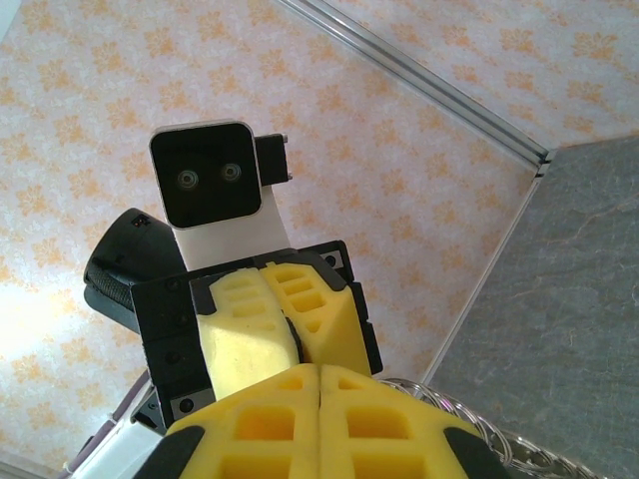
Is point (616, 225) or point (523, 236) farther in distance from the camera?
point (523, 236)

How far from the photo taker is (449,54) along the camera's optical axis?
633mm

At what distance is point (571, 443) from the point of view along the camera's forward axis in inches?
16.50

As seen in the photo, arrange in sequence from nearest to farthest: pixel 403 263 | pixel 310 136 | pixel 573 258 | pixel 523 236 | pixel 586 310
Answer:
1. pixel 586 310
2. pixel 573 258
3. pixel 523 236
4. pixel 310 136
5. pixel 403 263

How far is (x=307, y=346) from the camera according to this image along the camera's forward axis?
0.103 meters

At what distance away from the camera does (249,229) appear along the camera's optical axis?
0.580ft

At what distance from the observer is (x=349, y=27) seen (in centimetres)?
69.3

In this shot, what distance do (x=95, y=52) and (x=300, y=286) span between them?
0.739m

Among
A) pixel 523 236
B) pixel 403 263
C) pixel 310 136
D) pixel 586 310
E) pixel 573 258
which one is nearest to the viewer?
pixel 586 310

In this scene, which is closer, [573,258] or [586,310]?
[586,310]

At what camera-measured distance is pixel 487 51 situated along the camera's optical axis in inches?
22.62

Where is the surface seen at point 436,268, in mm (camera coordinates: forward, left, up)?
(791, -230, -66)

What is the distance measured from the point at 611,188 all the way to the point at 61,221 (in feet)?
2.915

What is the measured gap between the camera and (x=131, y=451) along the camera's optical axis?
303 millimetres

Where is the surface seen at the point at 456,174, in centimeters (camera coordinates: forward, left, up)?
(77.4, -26.5, 12.3)

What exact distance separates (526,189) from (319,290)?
0.792m

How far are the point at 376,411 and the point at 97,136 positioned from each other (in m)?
0.767

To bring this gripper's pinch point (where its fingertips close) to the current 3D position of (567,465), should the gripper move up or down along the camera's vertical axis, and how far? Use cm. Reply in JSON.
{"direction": "down", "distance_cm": 20.6}

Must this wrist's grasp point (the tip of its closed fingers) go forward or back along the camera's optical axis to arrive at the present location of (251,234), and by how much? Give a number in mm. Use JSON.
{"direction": "forward", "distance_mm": 84}

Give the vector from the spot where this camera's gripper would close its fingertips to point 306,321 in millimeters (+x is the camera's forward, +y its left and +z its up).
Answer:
(19, 5, 11)

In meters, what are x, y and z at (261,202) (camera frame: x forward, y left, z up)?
(0.177, 0.028, 0.015)

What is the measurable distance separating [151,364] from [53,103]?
70.5 centimetres

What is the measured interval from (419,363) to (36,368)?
73.8 centimetres

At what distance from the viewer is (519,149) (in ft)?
2.497

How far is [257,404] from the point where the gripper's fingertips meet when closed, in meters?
0.026

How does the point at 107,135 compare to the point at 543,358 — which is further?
the point at 107,135

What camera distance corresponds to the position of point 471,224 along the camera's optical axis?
790 millimetres
